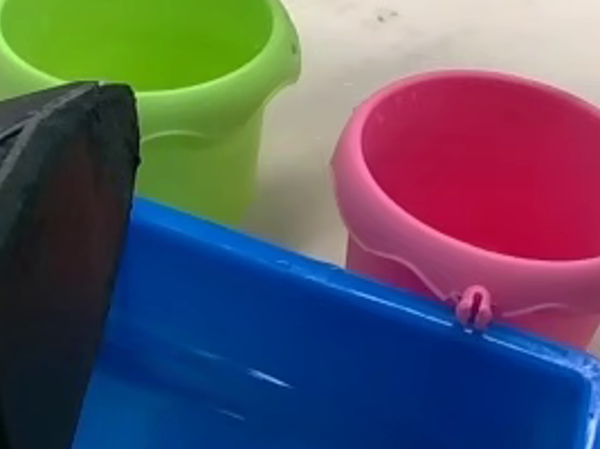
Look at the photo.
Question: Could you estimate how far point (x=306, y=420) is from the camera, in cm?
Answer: Approx. 29.9 cm

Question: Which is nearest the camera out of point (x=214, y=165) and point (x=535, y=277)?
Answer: Point (x=535, y=277)

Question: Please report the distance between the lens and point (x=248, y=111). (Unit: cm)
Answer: Approx. 32.5 cm

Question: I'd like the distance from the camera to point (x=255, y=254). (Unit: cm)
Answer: Approx. 27.8 cm

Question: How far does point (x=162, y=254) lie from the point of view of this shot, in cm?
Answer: Approx. 29.0 cm

